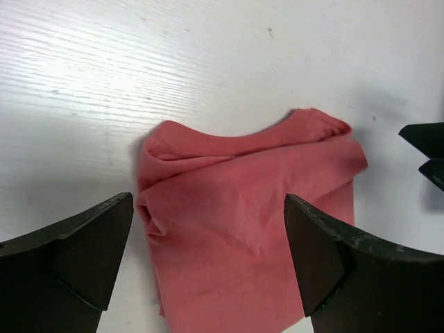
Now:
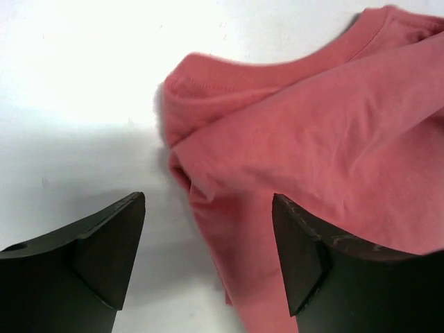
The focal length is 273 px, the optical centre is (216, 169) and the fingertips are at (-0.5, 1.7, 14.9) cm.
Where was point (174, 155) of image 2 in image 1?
[142, 197]
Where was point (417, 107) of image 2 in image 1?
[315, 189]
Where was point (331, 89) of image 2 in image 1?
[262, 166]
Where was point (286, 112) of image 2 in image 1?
[228, 177]
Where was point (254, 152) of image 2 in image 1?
[201, 203]
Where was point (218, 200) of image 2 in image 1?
[170, 235]
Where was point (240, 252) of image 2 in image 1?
[178, 275]
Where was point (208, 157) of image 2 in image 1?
[166, 202]
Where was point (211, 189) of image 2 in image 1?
[166, 226]
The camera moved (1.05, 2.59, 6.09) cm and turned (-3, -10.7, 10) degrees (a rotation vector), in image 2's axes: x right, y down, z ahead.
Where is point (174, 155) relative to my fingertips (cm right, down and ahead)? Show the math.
Match in image 1: (142, 197)
Lens distortion: small
Corrected for the turn = (142, 197) rotated by (3, 10.7, -10) degrees = (199, 190)
Shift in y = 190 - 155 = 35 px
Pixels from centre = 190 - 169 = 21 px
Depth = (focal length * move down - pixels from centre * move ahead) / shift = (273 * 2.59 - 21 * 6.09) / 35 = (707.07 - 127.89) / 35 = 579.18 / 35 = 16.5 cm
Right of the camera = (x - centre x) * depth / focal length = (174 - 216) * 16.5 / 273 = -2.5 cm
Down from the camera = (y - centre y) * depth / focal length = (155 - 169) * 16.5 / 273 = -0.8 cm
Offset = (right, down, depth) - fingertips = (-2.5, -0.8, 16.5) - (-0.5, 1.7, 14.9) = (-2.0, -2.5, 1.6) cm
Between the fingers? no
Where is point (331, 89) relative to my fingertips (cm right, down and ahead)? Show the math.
Match in image 1: (262, 166)
Lens distortion: small
Corrected for the turn = (262, 166) rotated by (3, 10.7, -10) degrees = (314, 138)
Shift in y = 138 - 89 = 49 px
Pixels from centre = 138 - 169 = -31 px
Depth = (focal length * move down - pixels from centre * move ahead) / shift = (273 * 2.59 - (-31) * 6.09) / 49 = (707.07 - (-188.79)) / 49 = 895.86 / 49 = 18.3 cm
Right of the camera = (x - centre x) * depth / focal length = (331 - 216) * 18.3 / 273 = 7.7 cm
Down from the camera = (y - centre y) * depth / focal length = (89 - 169) * 18.3 / 273 = -5.4 cm
Offset = (right, down, depth) - fingertips = (7.7, -5.4, 18.3) - (-0.5, 1.7, 14.9) = (8.2, -7.1, 3.4) cm
Between the fingers? no
